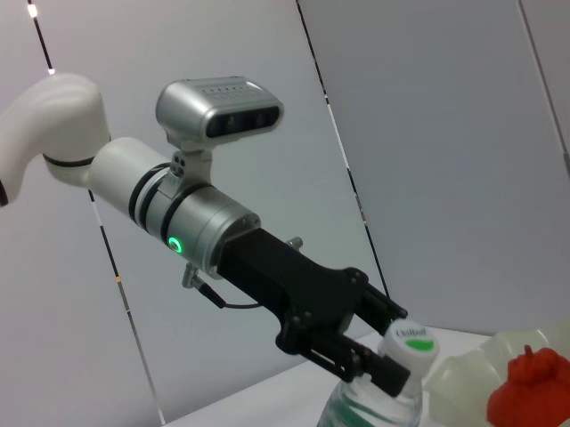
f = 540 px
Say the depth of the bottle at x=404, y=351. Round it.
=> approximately 0.36 m
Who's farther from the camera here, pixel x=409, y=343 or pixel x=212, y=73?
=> pixel x=212, y=73
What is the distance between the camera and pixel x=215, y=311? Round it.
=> approximately 0.84 m
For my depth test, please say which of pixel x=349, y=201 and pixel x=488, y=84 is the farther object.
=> pixel x=349, y=201
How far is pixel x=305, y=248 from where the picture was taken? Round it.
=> approximately 0.89 m
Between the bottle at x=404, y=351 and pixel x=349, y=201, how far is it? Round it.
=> approximately 0.57 m
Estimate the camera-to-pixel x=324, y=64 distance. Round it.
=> approximately 0.89 m
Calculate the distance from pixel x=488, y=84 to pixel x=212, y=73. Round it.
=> approximately 0.43 m
